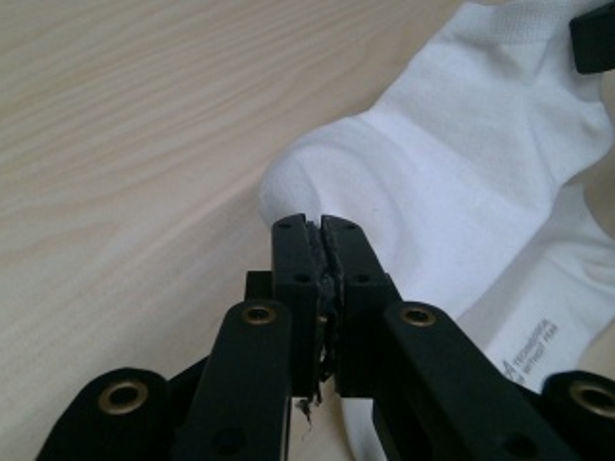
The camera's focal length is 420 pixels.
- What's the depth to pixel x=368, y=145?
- 5.6in
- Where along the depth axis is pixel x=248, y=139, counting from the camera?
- 8.3in
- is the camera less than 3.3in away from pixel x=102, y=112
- No
